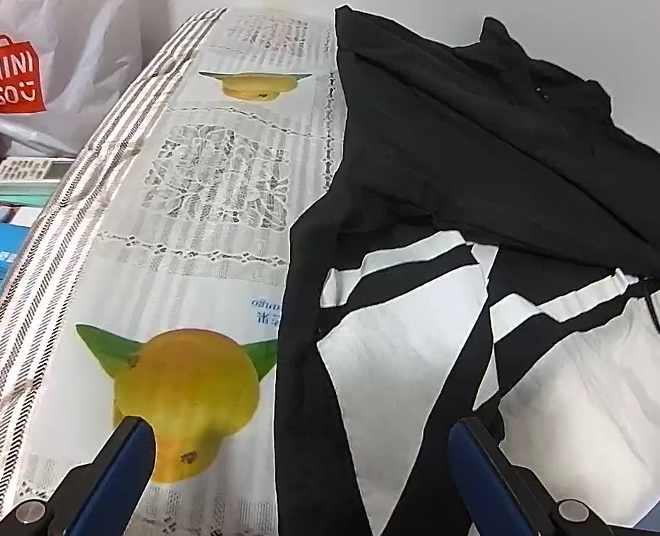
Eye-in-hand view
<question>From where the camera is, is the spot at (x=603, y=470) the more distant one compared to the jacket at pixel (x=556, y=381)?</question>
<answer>no</answer>
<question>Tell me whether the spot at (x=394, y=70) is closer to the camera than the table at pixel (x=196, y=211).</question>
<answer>no</answer>
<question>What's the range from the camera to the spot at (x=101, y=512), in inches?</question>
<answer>2.7 in</answer>
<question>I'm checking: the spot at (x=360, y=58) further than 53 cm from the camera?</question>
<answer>no</answer>
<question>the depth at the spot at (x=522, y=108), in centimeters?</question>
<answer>39.0 cm</answer>
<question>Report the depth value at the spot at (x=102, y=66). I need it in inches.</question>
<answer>15.4 in</answer>
